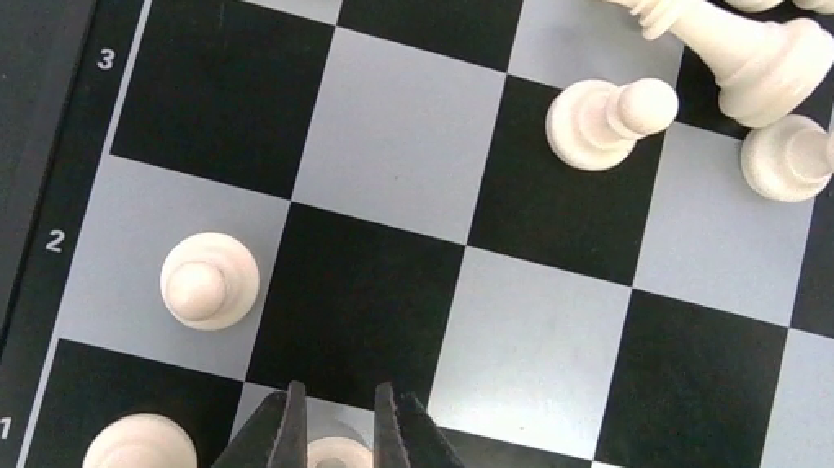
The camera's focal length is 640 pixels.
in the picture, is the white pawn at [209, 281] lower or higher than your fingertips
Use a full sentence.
The white pawn at [209, 281] is higher in the picture.
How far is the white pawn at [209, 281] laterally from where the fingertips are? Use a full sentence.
Seen from the wrist camera, the white pawn at [209, 281] is offset from the fingertips by 0.018m to the left.
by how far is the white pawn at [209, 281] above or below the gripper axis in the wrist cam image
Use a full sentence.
Viewed through the wrist-mounted camera, the white pawn at [209, 281] is displaced vertically from the gripper's boresight by 0.025m up.
